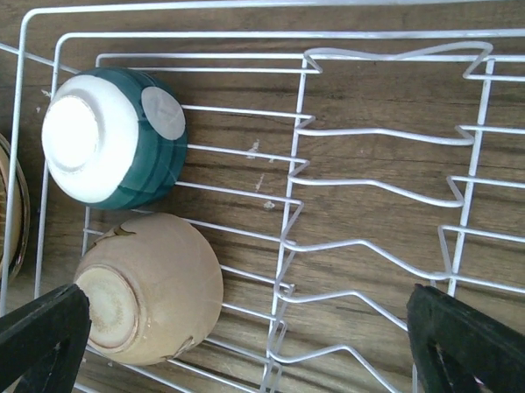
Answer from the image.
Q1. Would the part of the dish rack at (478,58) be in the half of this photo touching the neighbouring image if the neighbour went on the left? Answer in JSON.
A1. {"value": "no"}

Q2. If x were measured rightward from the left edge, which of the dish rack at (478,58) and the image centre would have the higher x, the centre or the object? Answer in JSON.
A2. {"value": "the object"}

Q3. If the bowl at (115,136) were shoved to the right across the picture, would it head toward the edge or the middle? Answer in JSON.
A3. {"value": "the middle"}

